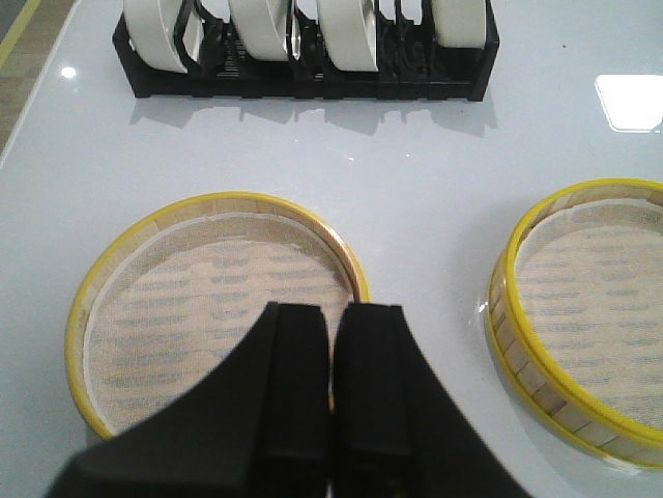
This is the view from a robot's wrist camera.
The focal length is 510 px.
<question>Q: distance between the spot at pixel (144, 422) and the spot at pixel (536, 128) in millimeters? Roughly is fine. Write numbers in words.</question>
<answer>five hundred sixty-three millimetres</answer>
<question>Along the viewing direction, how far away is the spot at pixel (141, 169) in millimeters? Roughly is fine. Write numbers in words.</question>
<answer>five hundred thirty-four millimetres</answer>
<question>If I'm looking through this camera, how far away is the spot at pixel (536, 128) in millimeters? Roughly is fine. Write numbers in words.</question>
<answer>five hundred fifty-nine millimetres</answer>
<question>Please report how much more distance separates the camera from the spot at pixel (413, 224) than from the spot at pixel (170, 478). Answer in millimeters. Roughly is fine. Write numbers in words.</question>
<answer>four hundred thirty-one millimetres</answer>
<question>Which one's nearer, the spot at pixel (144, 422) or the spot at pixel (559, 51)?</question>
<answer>the spot at pixel (144, 422)</answer>
